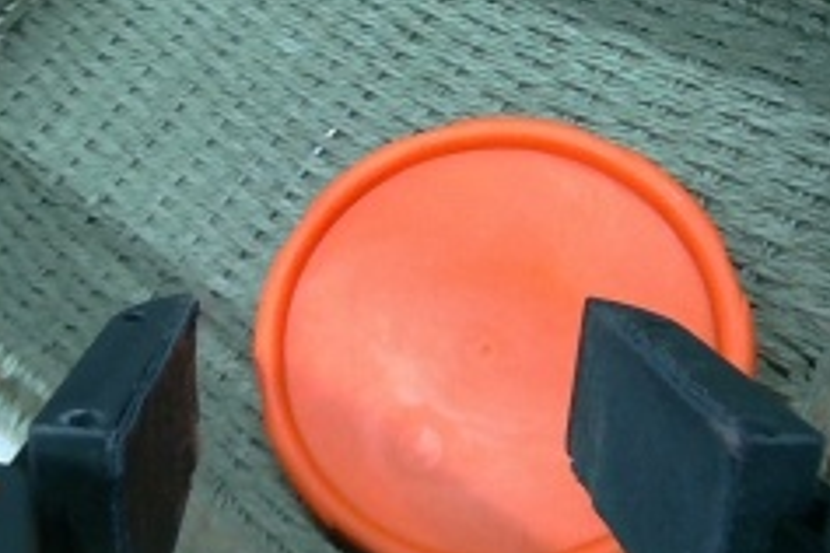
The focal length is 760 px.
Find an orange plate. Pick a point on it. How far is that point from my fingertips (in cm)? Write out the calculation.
Where the fingertips would meet: pixel (370, 338), depth ≈ 11.2 cm
Orange plate: pixel (499, 218), depth ≈ 25.2 cm
Ahead = object depth - fingertip depth = 25.2 - 11.2 = 14.0 cm
Right of the fingertips ≈ 5.3 cm
Down from the fingertips ≈ -3.1 cm
Distance = √(ahead² + right² + down²) = √(14.0² + 5.3² + (-3.1)²) = 15.3 cm
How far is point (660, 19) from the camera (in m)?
0.28
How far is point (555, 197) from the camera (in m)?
0.25
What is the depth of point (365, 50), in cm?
31.6
